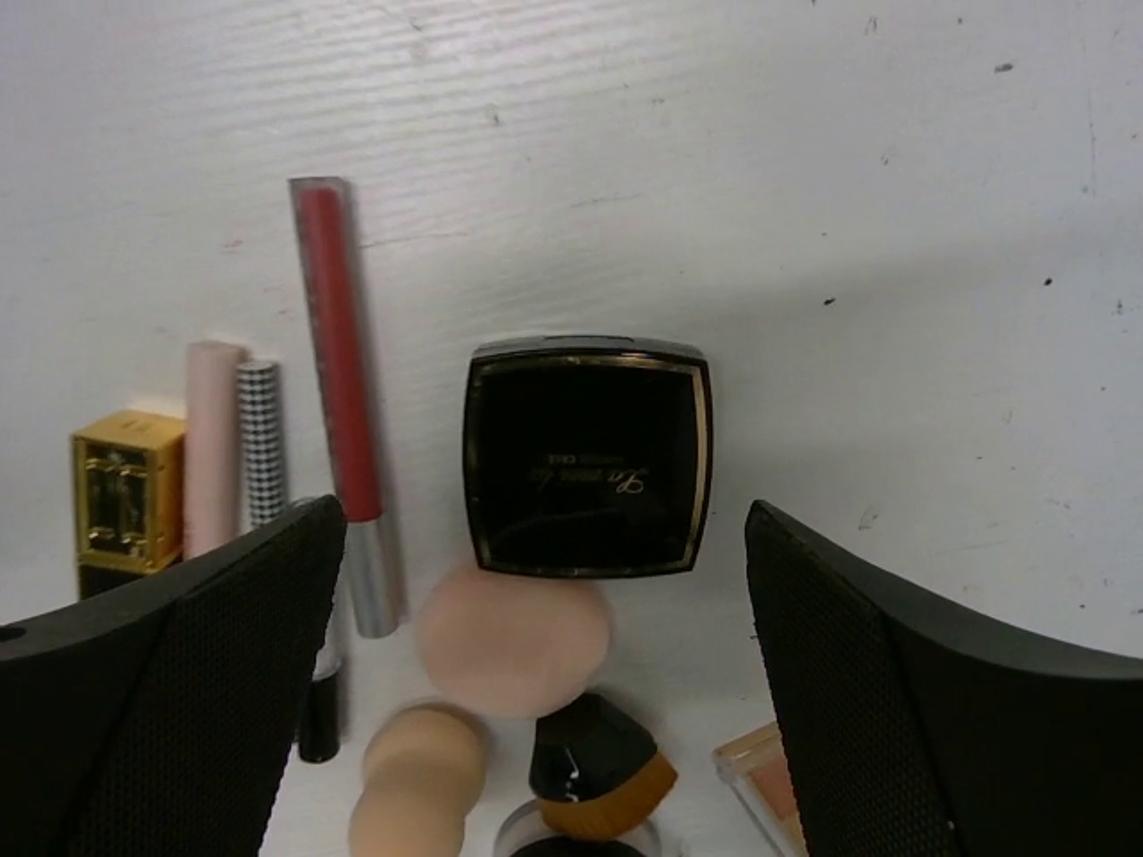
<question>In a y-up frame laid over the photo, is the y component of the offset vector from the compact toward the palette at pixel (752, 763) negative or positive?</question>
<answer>negative</answer>
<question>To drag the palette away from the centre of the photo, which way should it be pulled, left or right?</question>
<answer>right</answer>
